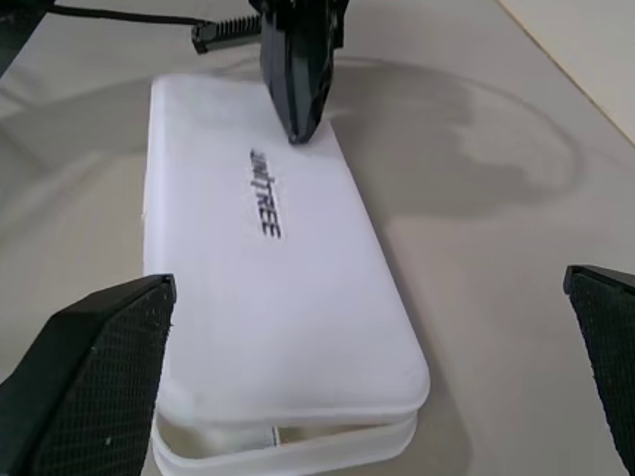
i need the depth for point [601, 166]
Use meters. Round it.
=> 0.31 m.
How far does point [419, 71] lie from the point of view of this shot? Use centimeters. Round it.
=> 40 cm.
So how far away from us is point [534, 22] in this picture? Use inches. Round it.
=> 18 in.
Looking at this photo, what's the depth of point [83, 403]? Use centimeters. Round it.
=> 7 cm.
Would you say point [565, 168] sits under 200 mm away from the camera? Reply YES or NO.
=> NO.
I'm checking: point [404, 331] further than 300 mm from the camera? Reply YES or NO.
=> NO.
